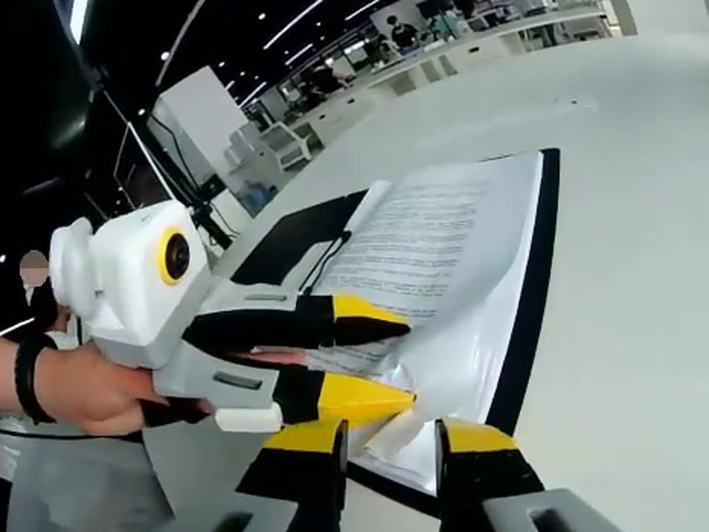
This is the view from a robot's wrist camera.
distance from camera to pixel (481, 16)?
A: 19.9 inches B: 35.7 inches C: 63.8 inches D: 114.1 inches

D

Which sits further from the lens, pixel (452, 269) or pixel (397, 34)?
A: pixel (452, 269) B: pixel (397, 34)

B

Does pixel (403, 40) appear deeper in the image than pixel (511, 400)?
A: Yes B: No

A

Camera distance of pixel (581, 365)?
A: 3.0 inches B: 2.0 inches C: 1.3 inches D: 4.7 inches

D

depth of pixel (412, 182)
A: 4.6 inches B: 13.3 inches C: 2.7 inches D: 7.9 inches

B

